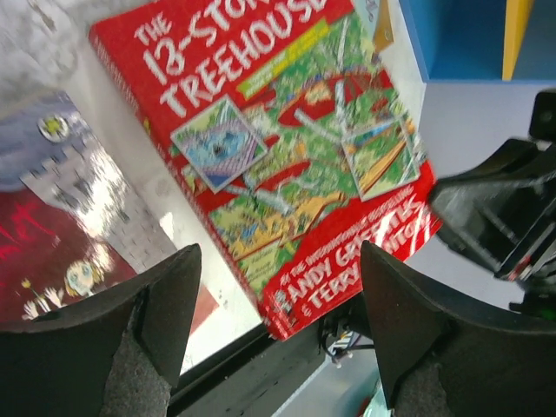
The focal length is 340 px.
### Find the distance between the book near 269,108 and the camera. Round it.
0.18 m

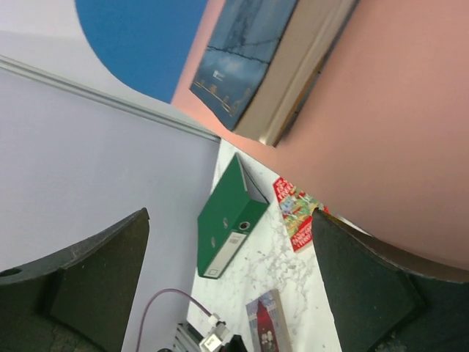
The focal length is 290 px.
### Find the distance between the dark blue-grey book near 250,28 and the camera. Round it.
0.18 m

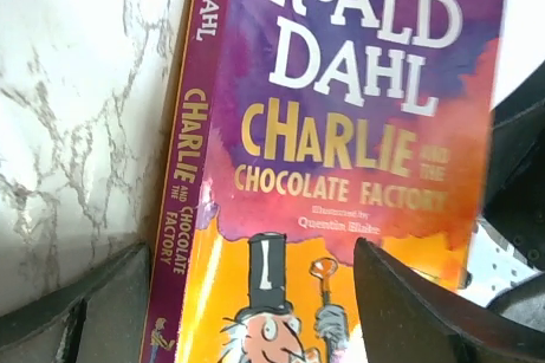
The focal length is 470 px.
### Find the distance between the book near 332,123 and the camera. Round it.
0.17 m

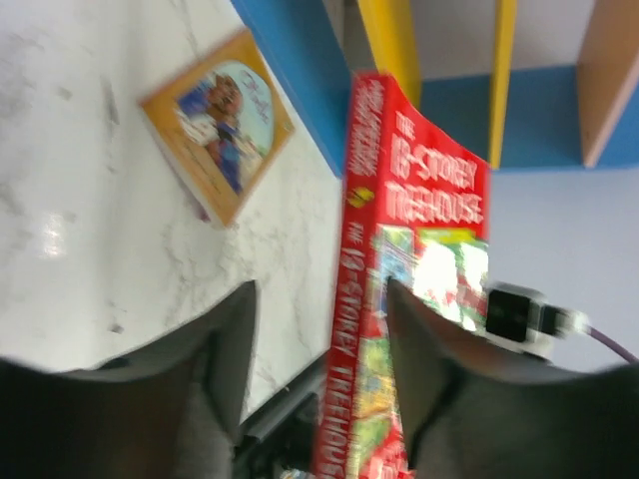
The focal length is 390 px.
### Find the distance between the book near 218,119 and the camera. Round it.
0.37 m

